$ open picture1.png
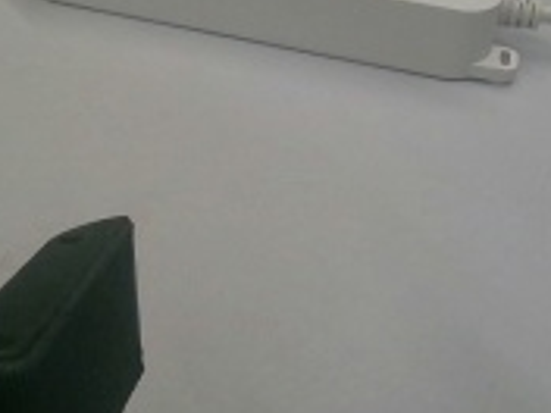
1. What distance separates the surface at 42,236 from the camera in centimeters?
roughly 20.8 cm
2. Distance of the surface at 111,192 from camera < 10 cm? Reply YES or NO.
NO
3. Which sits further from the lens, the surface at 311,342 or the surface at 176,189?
the surface at 176,189
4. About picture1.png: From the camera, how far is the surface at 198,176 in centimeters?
roughly 22.9 cm
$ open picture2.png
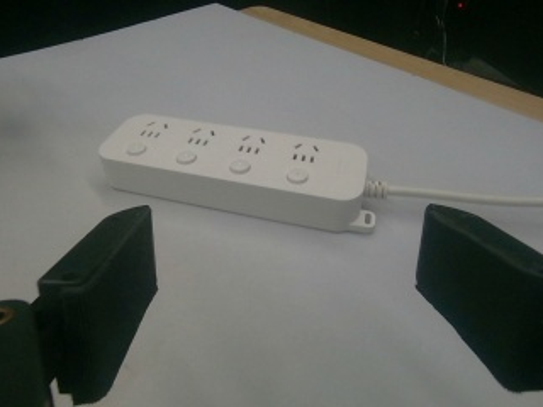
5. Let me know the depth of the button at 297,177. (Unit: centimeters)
roughly 25.5 cm
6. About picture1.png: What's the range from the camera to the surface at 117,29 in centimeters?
roughly 28.9 cm
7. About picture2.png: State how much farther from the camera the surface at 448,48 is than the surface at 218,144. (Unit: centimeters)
roughly 174.2 cm
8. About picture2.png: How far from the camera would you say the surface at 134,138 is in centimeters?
roughly 28.9 cm
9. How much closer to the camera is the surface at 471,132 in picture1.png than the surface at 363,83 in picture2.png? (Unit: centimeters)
17.7 cm
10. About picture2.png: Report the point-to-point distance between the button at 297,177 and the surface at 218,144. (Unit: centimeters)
roughly 7.2 cm
